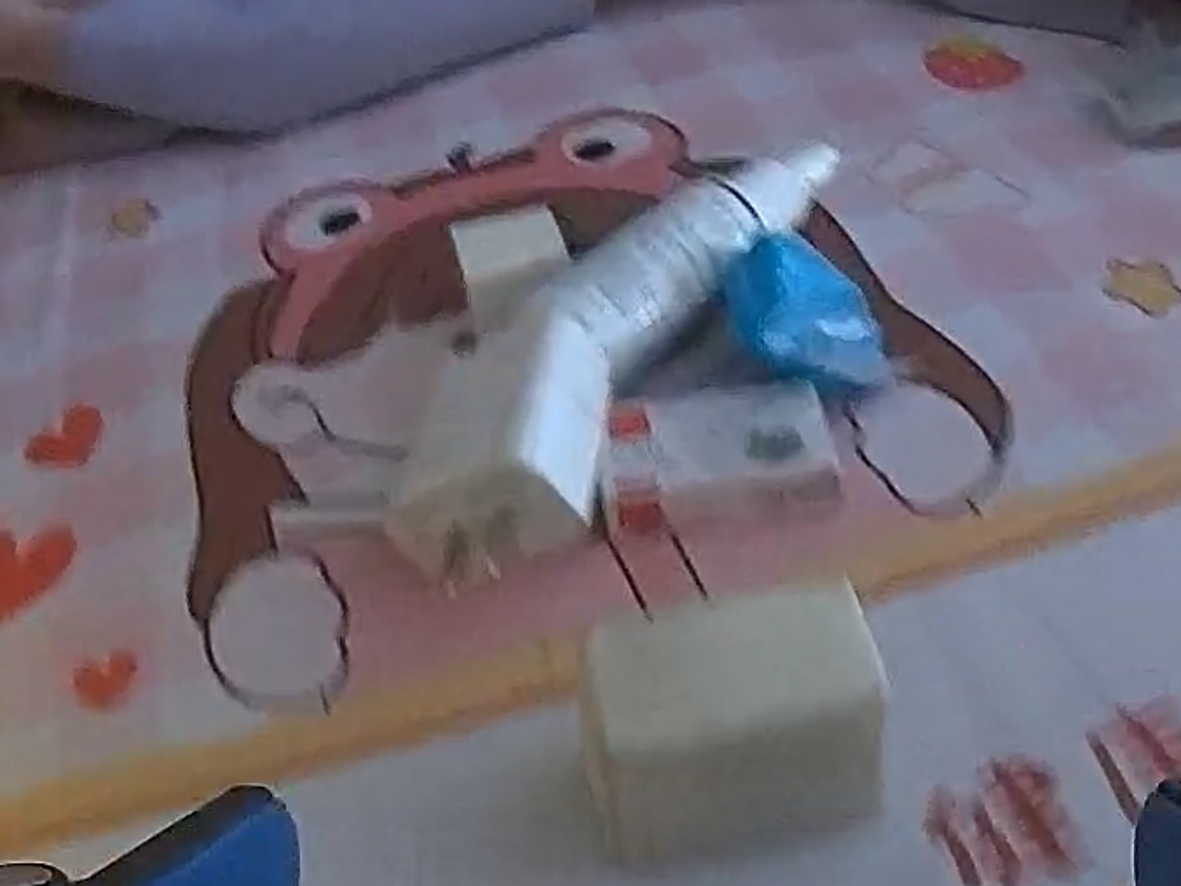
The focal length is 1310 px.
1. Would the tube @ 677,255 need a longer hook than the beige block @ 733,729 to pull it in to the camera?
yes
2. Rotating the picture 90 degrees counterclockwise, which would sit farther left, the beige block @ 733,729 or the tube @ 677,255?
the tube
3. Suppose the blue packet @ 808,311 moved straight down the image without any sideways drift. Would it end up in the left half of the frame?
no
